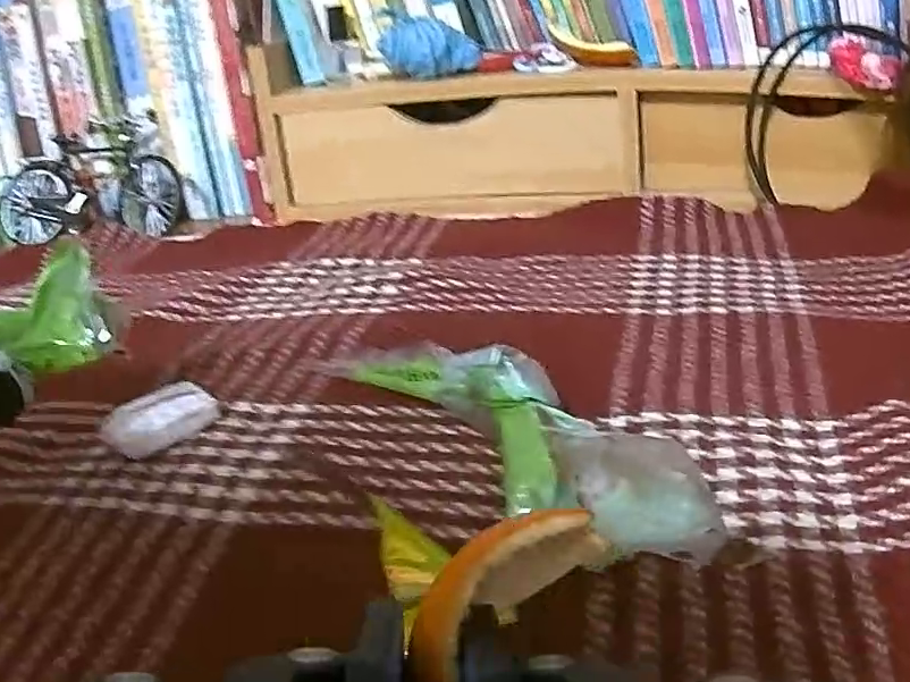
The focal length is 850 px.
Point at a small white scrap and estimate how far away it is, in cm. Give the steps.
Pixel: (145, 426)
Edges: (109, 444), (209, 394)
Size in pixels = √((209 − 109)² + (444 − 394)²) = 112 px
True size ≈ 4.6 cm
Distance = focal length × true size ÷ size in pixels = 850 × 4.6 ÷ 112 = 34.9 cm
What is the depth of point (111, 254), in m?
0.556
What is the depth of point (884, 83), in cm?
44.9
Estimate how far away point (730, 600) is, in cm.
22.3
